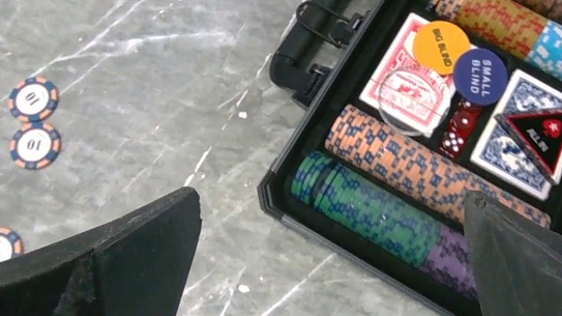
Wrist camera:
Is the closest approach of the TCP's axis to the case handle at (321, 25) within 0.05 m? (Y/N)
N

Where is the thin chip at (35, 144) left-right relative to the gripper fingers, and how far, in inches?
Something like 10.0 in left.

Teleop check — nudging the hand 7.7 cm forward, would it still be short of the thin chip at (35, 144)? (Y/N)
Y

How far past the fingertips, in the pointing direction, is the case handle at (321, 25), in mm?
The case handle at (321, 25) is 245 mm ahead.

